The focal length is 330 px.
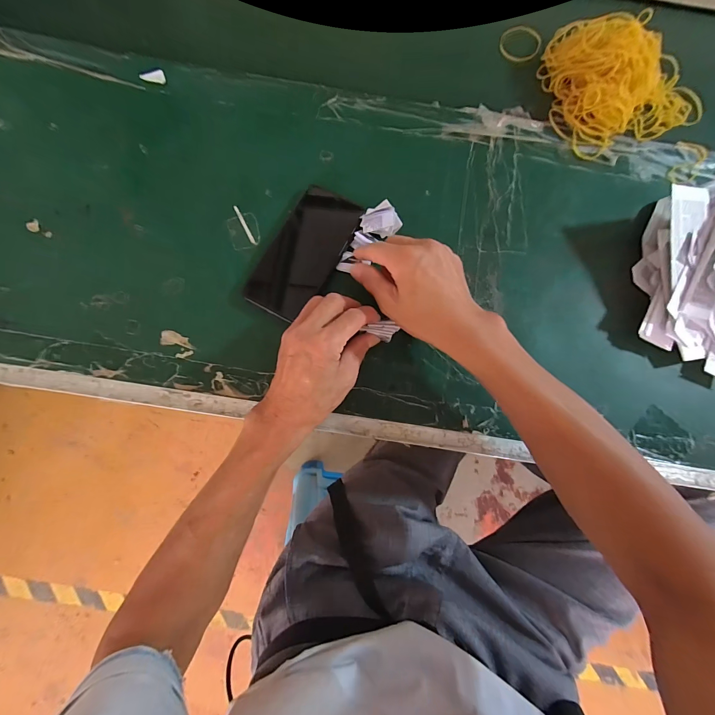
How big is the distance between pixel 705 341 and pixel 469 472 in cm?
80.4

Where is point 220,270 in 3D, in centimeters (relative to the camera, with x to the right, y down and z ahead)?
(-15.3, -9.7, 37.3)

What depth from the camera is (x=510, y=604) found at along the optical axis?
0.399 metres

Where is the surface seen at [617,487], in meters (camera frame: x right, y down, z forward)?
(0.186, 0.093, 0.239)

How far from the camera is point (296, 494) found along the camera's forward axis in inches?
35.60

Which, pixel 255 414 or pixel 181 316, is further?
pixel 181 316

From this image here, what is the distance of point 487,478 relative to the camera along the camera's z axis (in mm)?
1058

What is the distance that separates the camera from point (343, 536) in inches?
16.06

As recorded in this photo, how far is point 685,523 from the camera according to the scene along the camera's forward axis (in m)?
0.222

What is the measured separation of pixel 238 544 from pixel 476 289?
1.190 feet

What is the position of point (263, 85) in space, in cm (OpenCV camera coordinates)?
(-11.7, -34.0, 41.8)

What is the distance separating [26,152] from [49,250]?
12.6 centimetres

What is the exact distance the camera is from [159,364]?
1.171ft

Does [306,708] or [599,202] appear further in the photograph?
[599,202]

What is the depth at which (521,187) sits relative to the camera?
40.9 cm

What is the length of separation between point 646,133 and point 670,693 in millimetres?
572

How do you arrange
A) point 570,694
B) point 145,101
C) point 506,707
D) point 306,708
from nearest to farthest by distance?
point 306,708, point 506,707, point 570,694, point 145,101

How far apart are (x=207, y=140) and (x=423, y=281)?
1.065 ft

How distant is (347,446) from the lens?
1.087 metres

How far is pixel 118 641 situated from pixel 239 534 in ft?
0.370

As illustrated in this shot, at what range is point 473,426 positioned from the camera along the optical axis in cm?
35.9

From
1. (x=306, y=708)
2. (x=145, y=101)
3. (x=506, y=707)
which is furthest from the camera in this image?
(x=145, y=101)
